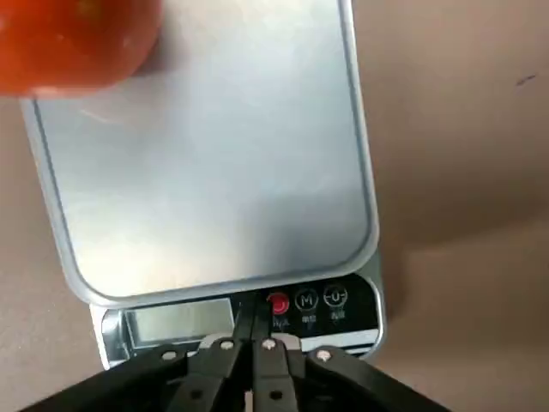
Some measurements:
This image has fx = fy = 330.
How far does point (176, 115) lie from the point of view of this shot, in centimeters?
Answer:
In camera coordinates, point (176, 115) has a depth of 14 cm.
Depth estimate for point (206, 103), please. Give it in centimeters.
Answer:
Point (206, 103) is at a depth of 14 cm.
What depth would a depth sensor at the camera report for point (364, 291), in centimeters?
Answer:
The estimated depth of point (364, 291) from the camera is 17 cm.
Could you estimate how far point (460, 372) is from the camera, in centimeters?
Answer:
Relative to the camera, point (460, 372) sits at a depth of 19 cm.
Find the distance between point (193, 27) and the camera. Give it in centimeters.
Answer:
Point (193, 27) appears at a camera distance of 14 cm.
How far does point (319, 112) sit from point (176, 115), in centimeters?
Answer:
The segment joining point (176, 115) and point (319, 112) has a length of 6 cm.
